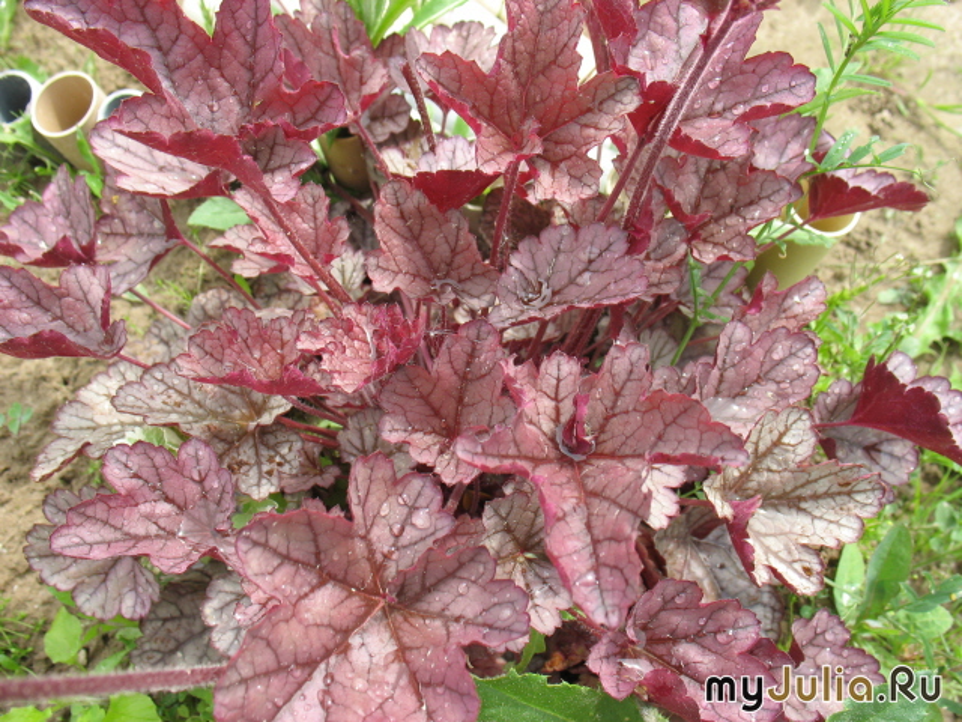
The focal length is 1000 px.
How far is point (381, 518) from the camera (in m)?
0.354
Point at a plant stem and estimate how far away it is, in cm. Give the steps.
Location: (310, 260)
Edges: (263, 196), (340, 312)
Apparent size = √((340 - 263)² + (312 - 196)²) = 139 px
True size ≈ 5.7 cm
Distance = focal length · true size / apparent size = 1000 · 5.7 / 139 = 41.0 cm
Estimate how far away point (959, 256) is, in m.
0.644
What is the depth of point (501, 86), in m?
0.367
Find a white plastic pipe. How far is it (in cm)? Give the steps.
Location: (66, 112)
Edges: (63, 157), (72, 71)
Apparent size = √((72 - 63)² + (157 - 71)²) = 86 px
True size ≈ 5.2 cm
Distance = focal length · true size / apparent size = 1000 · 5.2 / 86 = 60.5 cm
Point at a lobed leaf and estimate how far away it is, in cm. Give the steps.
Location: (154, 509)
Edges: (51, 537), (233, 488)
Apparent size = √((233 - 51)² + (537 - 488)²) = 188 px
True size ≈ 7.3 cm
Distance = focal length · true size / apparent size = 1000 · 7.3 / 188 = 38.8 cm
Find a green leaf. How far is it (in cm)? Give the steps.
Location: (887, 570)
Edges: (868, 618), (904, 527)
Apparent size = √((904 - 868)² + (618 - 527)²) = 98 px
True size ≈ 4.7 cm
Distance = focal length · true size / apparent size = 1000 · 4.7 / 98 = 48.0 cm
